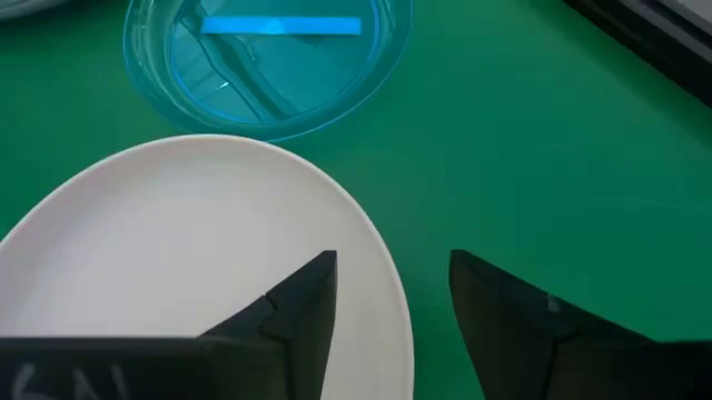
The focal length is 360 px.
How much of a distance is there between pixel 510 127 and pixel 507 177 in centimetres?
2.8

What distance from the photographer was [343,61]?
205mm

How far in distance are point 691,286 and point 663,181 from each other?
1.92 inches

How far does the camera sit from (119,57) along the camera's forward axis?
217 millimetres

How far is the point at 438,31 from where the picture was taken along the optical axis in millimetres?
208

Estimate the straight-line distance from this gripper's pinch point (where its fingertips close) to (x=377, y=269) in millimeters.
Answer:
44

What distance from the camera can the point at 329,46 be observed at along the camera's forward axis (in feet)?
0.686

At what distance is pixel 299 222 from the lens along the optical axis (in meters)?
0.170

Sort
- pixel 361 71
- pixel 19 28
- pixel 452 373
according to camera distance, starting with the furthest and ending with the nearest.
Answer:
pixel 19 28 > pixel 361 71 > pixel 452 373

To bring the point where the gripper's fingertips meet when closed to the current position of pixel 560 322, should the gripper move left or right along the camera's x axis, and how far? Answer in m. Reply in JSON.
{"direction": "right", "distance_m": 0.025}

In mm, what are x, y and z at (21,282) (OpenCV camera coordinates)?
(-151, 36, 161)

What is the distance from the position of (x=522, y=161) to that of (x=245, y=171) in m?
0.136

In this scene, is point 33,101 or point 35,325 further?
point 33,101

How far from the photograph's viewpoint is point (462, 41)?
20.5 centimetres

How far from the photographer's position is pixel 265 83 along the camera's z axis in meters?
0.205

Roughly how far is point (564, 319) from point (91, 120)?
0.245 meters

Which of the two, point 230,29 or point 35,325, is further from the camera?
point 230,29

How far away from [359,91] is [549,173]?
0.348 ft

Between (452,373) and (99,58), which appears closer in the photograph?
(452,373)

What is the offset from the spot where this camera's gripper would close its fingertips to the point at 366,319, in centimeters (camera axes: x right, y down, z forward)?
(-0.7, 3.1, 4.4)

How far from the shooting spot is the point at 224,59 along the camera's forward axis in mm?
212

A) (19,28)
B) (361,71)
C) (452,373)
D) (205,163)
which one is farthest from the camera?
(19,28)

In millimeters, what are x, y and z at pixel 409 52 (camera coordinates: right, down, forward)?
(30, -85, 204)

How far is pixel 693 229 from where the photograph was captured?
16.3cm

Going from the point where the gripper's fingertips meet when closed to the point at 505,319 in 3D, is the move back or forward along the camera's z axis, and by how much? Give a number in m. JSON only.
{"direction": "back", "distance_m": 0.035}

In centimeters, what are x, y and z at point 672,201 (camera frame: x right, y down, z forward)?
(14.8, 0.0, 16.8)

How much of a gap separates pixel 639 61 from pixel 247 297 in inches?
9.26
